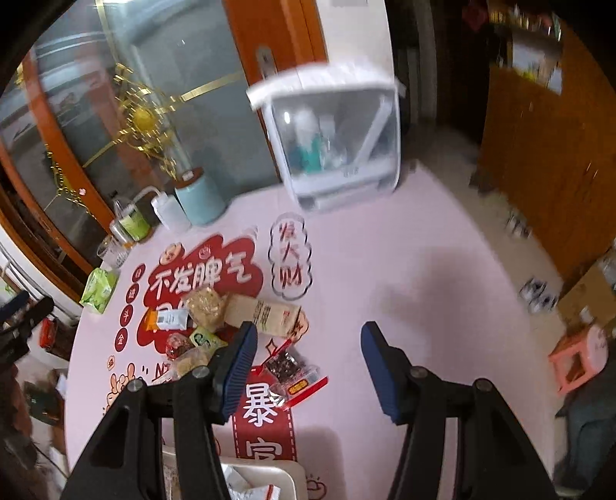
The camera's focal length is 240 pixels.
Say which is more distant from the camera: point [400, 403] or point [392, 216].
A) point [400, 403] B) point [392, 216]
B
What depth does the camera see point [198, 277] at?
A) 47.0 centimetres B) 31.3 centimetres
A
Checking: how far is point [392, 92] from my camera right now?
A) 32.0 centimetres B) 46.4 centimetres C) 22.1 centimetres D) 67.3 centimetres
A
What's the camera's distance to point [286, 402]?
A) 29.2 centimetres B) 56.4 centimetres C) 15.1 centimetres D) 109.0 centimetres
A
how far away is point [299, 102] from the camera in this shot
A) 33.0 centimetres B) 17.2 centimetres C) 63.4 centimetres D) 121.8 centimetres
A
